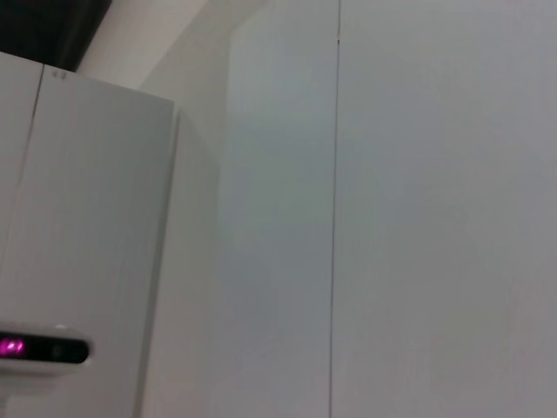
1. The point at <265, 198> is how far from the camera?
The depth of the point at <265, 198> is 99.8 cm.
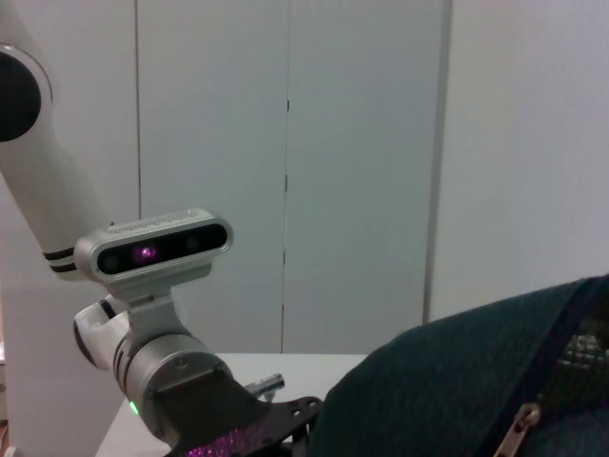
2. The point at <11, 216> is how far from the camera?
The depth of the point at <11, 216> is 155.8 cm.
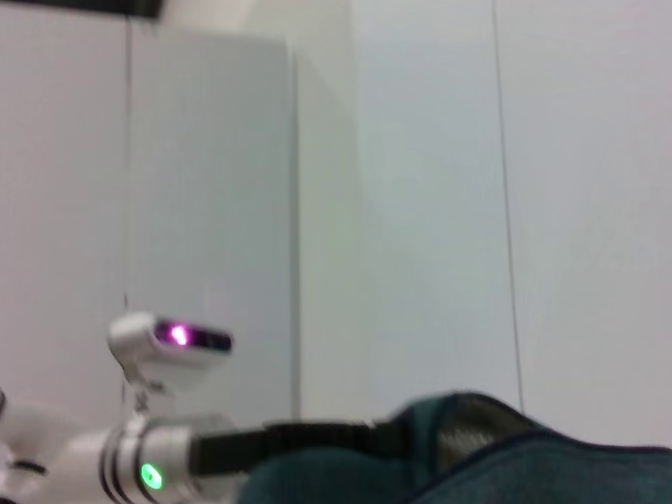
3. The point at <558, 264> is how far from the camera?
The depth of the point at <558, 264> is 73.1 cm.
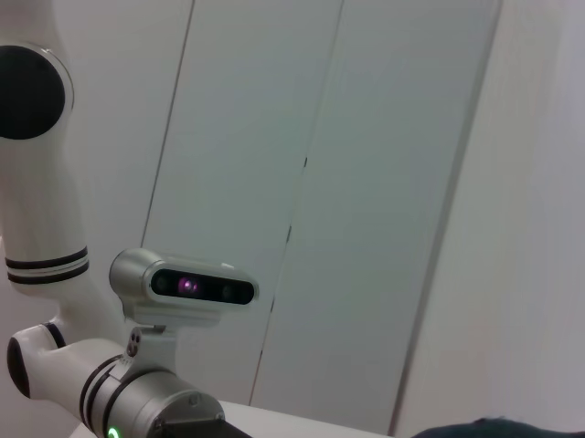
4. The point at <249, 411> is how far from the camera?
The depth of the point at <249, 411> is 66.5 cm.
